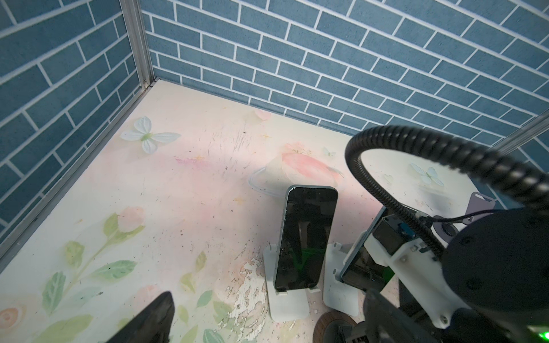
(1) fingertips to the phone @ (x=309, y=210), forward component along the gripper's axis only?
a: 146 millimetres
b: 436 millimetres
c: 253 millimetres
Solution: a: 146 millimetres
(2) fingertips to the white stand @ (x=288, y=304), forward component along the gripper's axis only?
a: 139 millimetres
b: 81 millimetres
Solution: a: 139 millimetres
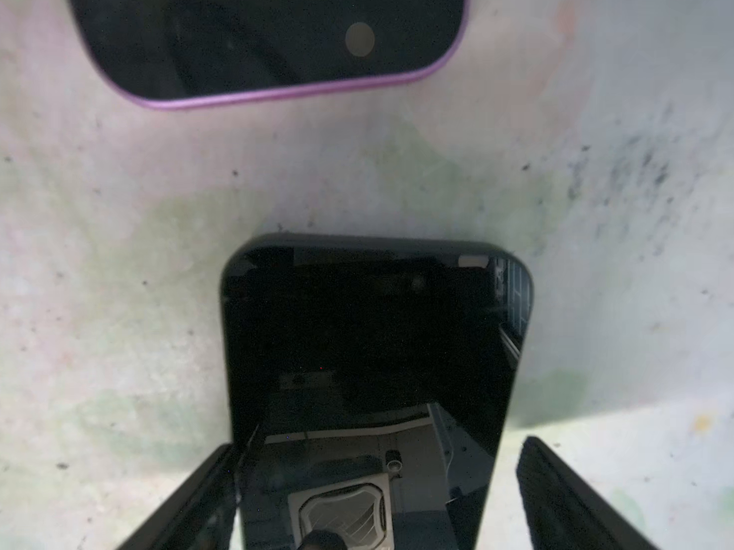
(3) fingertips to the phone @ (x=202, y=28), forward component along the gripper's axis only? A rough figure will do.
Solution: 11 millimetres
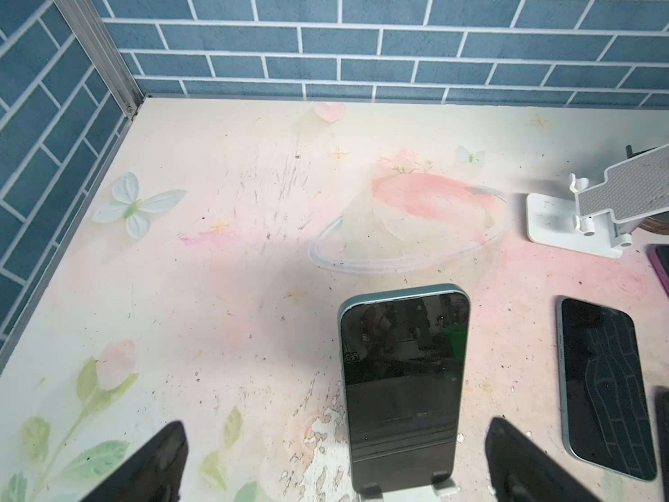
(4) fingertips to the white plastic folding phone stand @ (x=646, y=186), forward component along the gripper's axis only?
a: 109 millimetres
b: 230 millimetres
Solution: b: 230 millimetres
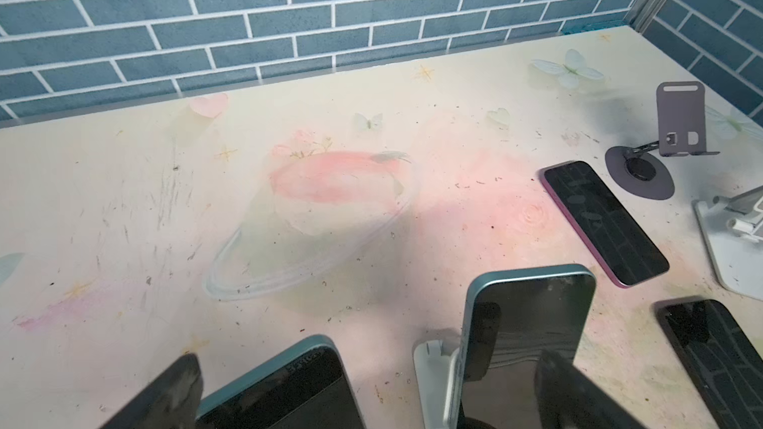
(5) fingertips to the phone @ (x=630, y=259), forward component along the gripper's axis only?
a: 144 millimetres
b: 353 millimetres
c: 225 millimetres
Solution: c: 225 millimetres
